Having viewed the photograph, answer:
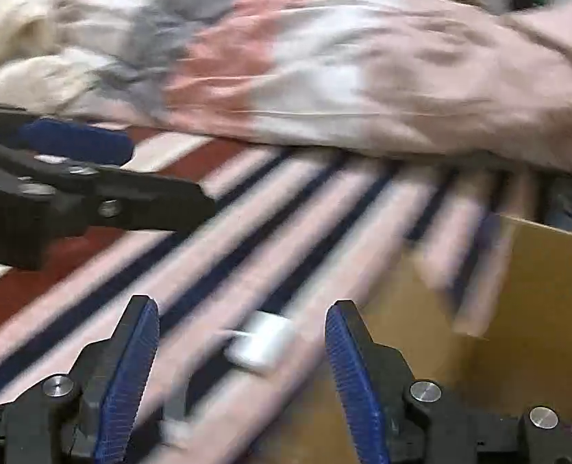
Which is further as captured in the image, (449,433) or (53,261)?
(53,261)

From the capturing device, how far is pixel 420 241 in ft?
1.38

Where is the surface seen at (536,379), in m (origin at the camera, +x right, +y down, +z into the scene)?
(0.145, 0.086, 0.200)

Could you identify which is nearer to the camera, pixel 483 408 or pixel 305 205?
pixel 483 408

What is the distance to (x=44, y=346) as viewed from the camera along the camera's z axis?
1.044ft

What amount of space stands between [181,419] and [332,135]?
374mm

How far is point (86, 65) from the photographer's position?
67.5 centimetres

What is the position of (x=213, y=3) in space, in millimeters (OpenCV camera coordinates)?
(-120, -402, 659)

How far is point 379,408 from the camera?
0.256 feet

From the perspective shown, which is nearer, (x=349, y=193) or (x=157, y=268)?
(x=157, y=268)

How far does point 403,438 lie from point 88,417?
6.0 centimetres

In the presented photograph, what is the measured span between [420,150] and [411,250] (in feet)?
0.46

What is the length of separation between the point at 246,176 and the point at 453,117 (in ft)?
0.85

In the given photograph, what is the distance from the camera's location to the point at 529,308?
19.1cm

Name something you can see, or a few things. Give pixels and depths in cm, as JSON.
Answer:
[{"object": "adapter", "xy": [262, 341], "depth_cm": 32.5}]

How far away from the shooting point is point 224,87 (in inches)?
22.56

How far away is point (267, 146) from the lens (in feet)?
1.88

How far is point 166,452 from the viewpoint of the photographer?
258 millimetres
